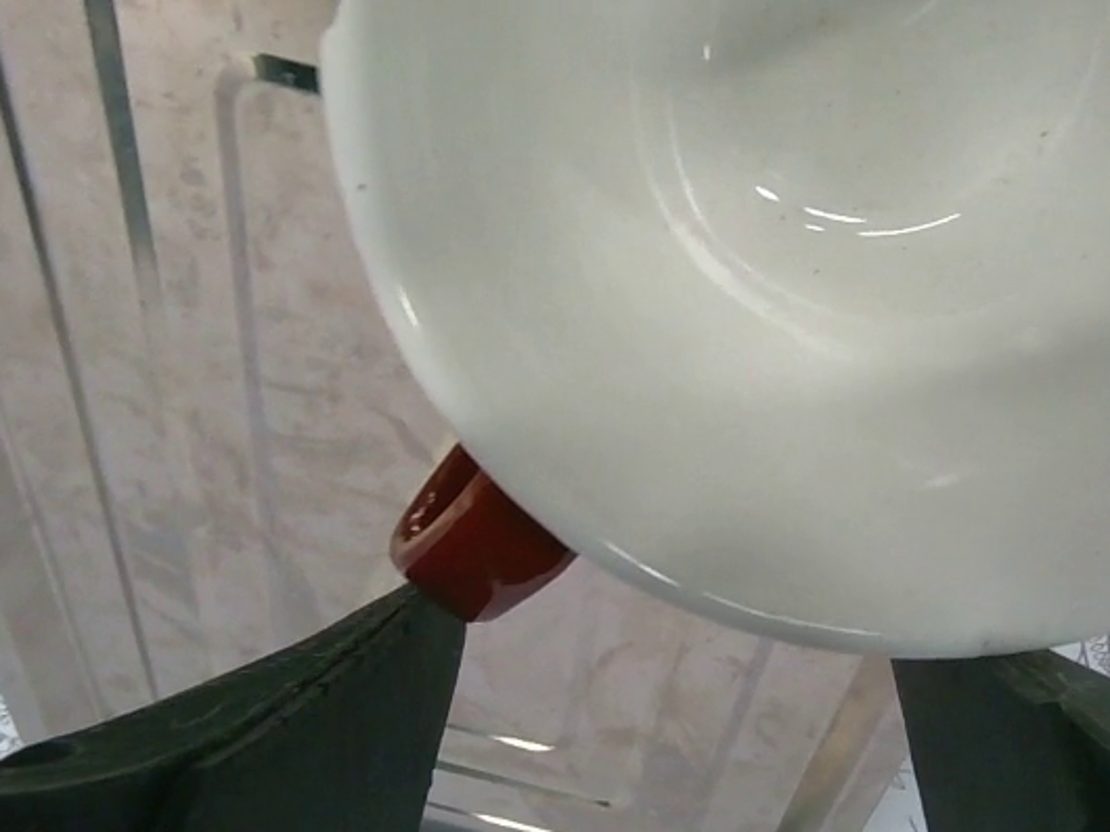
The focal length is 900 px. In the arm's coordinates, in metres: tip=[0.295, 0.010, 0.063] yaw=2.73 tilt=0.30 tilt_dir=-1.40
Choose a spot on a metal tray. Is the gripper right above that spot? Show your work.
Metal tray: at (170, 430)
Going straight down, the gripper lands at: (723, 431)
Gap right in the picture ≈ -0.133 m
Gap up in the picture ≈ -0.012 m
Picture right, in the arm's axes = (cos(yaw), sin(yaw)) = (cos(2.73), sin(2.73)) = (-0.916, 0.400)
Picture up, in the arm's axes = (-sin(yaw), cos(yaw)) = (-0.400, -0.916)
Move = gap right × picture right + gap up × picture up = -0.133 × (-0.916, 0.400) + (-0.012) × (-0.400, -0.916) = (0.127, -0.042) m
Target = tip + move = (0.295, 0.010) + (0.127, -0.042) = (0.422, -0.032) m
Distance to move = √(0.127² + (-0.042)²) = 0.134 m
Lined up (within 0.02 m)? 0.134 ≥ 0.02, so no
